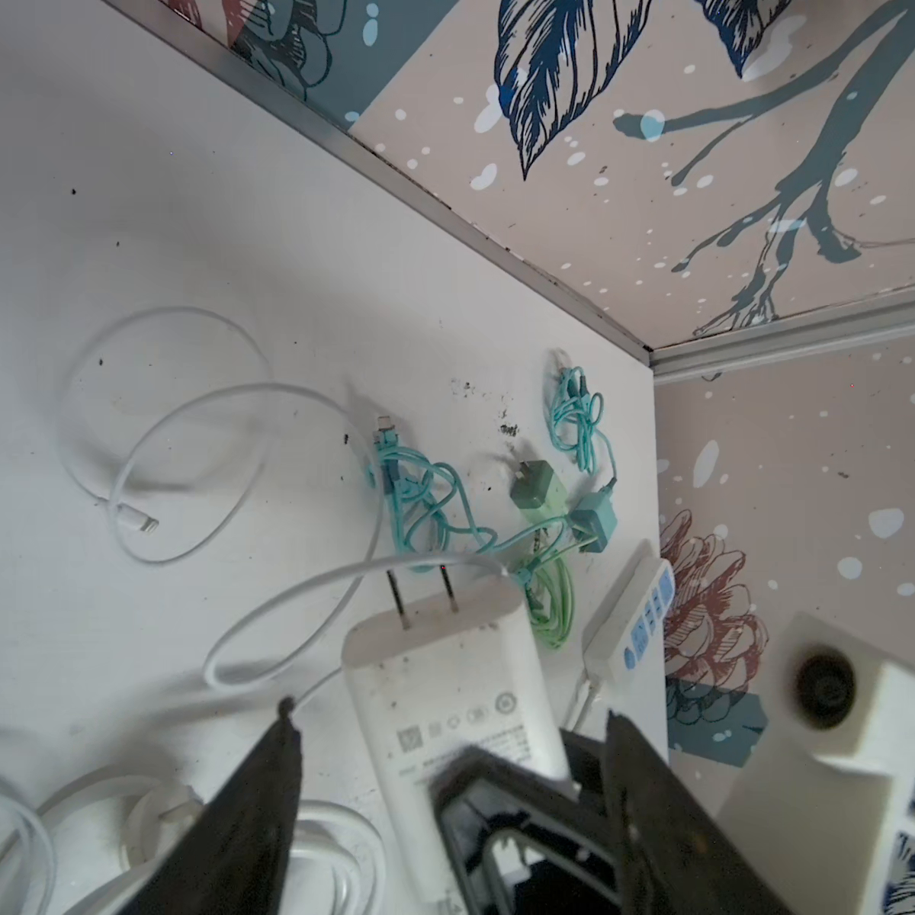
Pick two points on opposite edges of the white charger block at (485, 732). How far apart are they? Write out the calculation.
Real span ≈ 4.3 cm
Edges: (375, 768), (551, 712)
Span in pixels = √((551 − 375)² + (768 − 712)²) = 185 px
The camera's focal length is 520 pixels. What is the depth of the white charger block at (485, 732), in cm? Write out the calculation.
Distance = focal length × real span ÷ span in pixels = 520 × 4.3 ÷ 185 = 12.1 cm
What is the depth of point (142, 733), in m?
0.23
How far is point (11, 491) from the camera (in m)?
0.21
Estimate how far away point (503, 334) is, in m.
0.47
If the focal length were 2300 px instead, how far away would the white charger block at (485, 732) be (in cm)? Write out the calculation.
Distance = focal length × real span ÷ span in pixels = 2300 × 4.3 ÷ 185 = 53.5 cm
